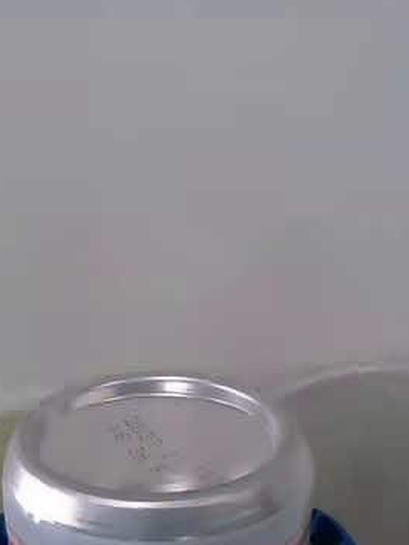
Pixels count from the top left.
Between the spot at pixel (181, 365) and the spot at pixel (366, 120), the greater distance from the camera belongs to the spot at pixel (181, 365).
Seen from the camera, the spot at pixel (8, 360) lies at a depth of 41.8 cm.
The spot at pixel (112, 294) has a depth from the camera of 38.9 cm.
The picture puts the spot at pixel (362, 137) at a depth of 33.6 cm.
